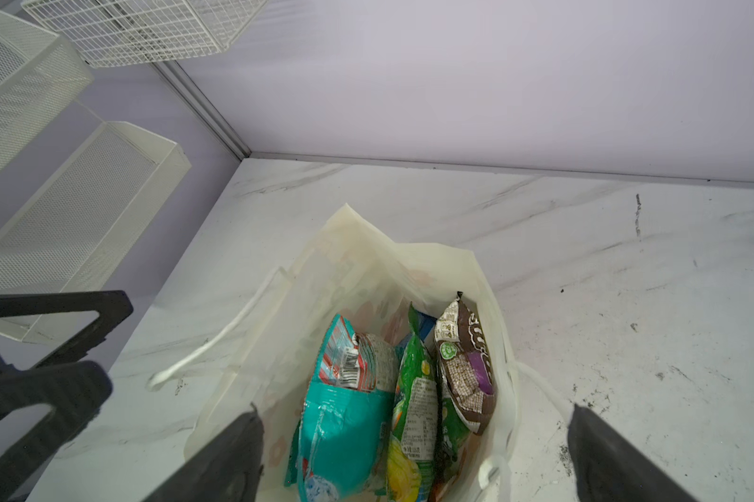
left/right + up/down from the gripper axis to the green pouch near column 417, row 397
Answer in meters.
The in-plane displacement from the gripper axis to the green pouch near column 417, row 397 amounts to 0.008 m to the right and 0.140 m down.

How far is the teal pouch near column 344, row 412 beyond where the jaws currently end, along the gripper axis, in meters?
Close to 0.101 m.

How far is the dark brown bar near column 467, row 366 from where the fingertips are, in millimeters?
That's about 185 mm.

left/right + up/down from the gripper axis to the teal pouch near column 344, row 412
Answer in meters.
The alignment correction needed for the teal pouch near column 344, row 412 in the gripper's frame is 0.048 m to the left and 0.128 m down.

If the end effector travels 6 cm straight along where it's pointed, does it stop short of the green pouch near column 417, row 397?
Yes.

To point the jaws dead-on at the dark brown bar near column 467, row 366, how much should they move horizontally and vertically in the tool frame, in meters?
Go 0.050 m to the right and 0.119 m down.

